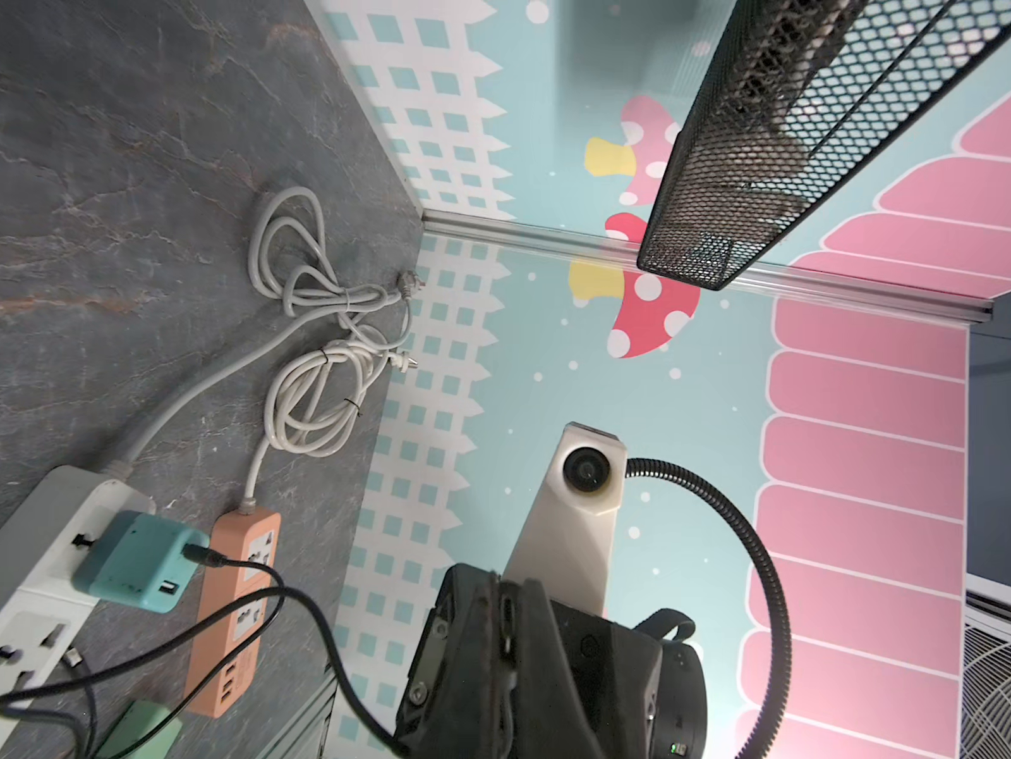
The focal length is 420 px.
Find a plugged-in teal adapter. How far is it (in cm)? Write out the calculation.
Position in the image: (134, 570)
Endpoints: (98, 538), (186, 585)
Span in the image = sqrt((186 - 98)^2 + (585 - 538)^2) = 100 px
Actual span: about 5.3 cm
Distance from the camera = focal length * actual span / span in the image = 420 * 5.3 / 100 = 22.3 cm
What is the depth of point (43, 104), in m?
0.202
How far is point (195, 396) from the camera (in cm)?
31.9
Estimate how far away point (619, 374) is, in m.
0.735
